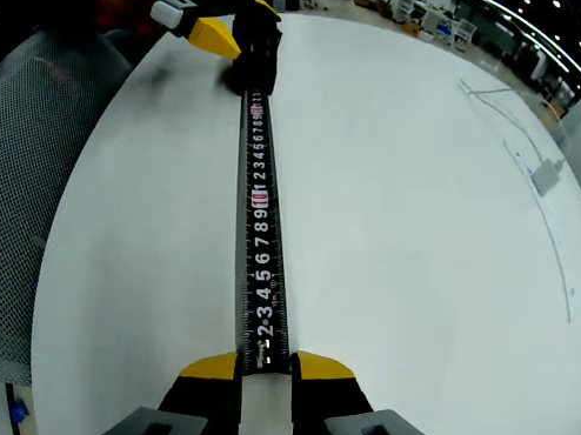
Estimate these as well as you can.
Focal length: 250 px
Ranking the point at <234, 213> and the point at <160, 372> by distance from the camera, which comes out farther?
point at <234, 213>
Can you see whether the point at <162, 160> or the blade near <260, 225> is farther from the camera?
point at <162, 160>
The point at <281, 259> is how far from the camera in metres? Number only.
0.133
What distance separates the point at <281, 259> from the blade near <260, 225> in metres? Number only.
0.025
